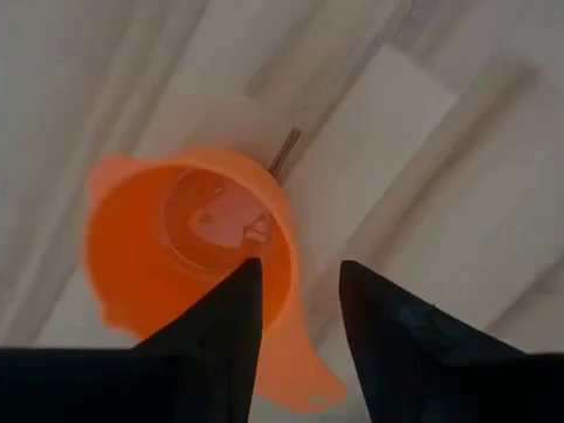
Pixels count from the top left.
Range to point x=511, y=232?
I'd say 18.9 centimetres.
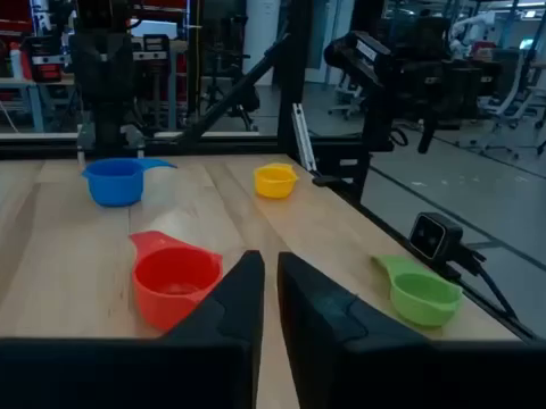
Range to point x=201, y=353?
I'd say 3.4 centimetres.
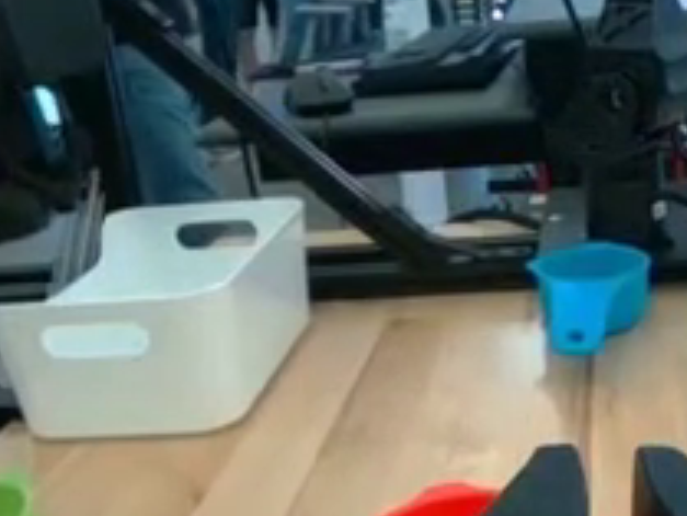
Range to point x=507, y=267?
I'd say 74.5 centimetres.
